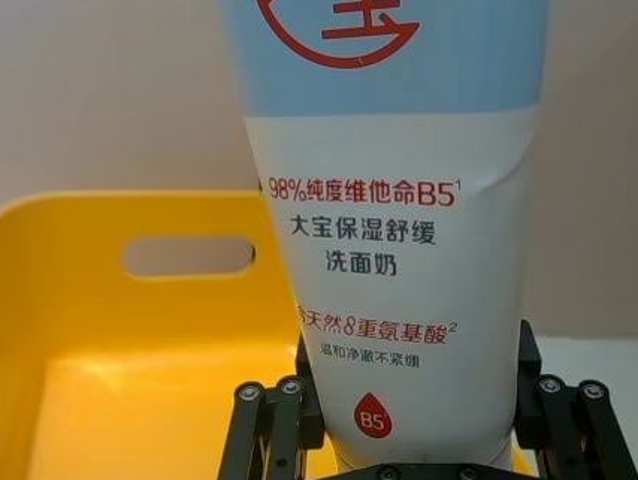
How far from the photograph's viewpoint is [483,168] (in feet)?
0.342

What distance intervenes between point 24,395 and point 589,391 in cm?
29.6

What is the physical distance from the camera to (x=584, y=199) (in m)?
0.408

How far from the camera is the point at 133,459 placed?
0.340 m

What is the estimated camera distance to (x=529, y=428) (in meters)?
0.141

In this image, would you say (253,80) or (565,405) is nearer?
(253,80)

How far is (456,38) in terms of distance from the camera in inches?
3.73

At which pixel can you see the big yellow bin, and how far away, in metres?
(48, 313), 0.359 metres

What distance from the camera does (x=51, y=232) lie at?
341mm

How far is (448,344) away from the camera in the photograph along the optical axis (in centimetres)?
12.2

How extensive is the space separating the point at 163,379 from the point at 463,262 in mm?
318

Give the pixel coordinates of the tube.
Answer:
(393,163)

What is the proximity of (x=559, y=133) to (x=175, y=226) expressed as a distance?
0.256m

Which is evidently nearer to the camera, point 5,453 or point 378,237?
point 378,237

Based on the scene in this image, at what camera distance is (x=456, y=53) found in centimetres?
9.6

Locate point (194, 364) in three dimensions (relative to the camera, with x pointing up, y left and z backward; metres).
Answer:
(-0.083, 0.082, -0.405)

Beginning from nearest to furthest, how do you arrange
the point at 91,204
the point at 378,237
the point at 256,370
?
the point at 378,237
the point at 91,204
the point at 256,370

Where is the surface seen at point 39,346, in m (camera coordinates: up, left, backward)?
(-0.062, 0.161, -0.360)
